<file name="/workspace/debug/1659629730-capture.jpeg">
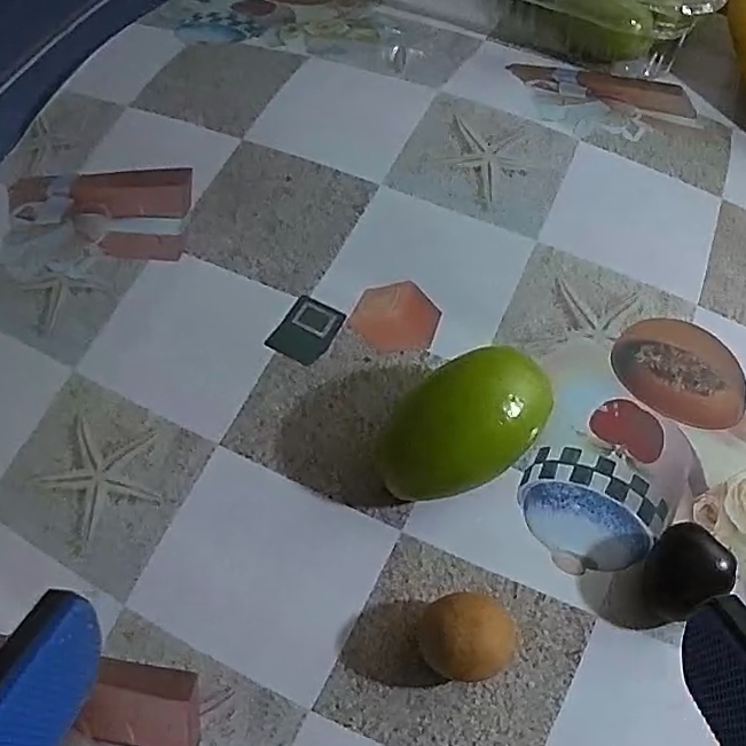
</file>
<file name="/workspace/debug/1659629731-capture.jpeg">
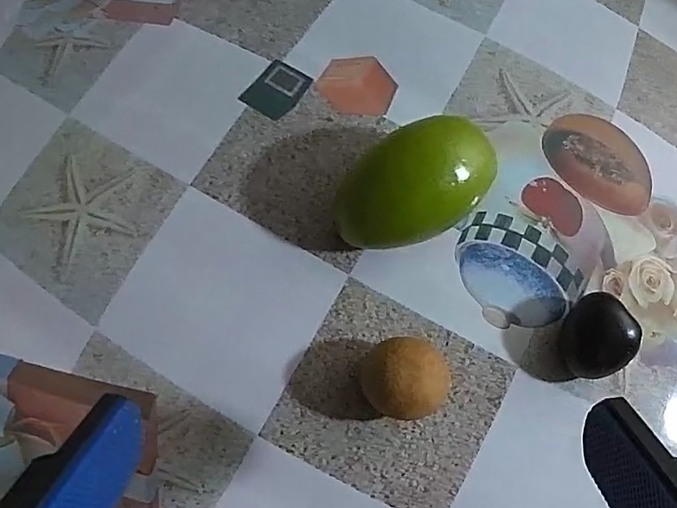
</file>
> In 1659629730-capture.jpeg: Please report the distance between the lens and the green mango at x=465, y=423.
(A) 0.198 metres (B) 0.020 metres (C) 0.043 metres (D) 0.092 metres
A
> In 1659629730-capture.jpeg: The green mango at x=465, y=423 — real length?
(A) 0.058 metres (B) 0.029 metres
A
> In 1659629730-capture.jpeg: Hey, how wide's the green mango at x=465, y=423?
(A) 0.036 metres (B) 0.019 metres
A
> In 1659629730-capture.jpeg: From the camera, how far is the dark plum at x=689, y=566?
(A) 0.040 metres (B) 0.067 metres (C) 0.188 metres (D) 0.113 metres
C
